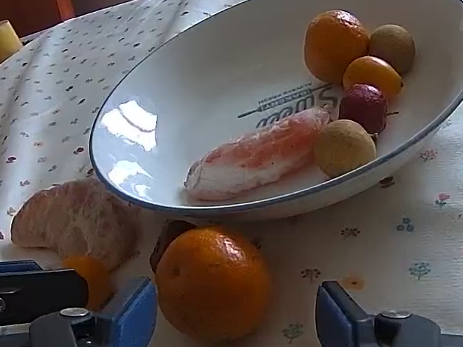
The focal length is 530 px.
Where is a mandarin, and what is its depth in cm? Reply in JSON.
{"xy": [214, 285], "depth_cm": 17.1}
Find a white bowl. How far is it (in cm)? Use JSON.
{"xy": [150, 93], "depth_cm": 31.3}
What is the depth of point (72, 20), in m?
0.654
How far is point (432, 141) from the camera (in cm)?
23.0
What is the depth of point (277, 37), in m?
0.331
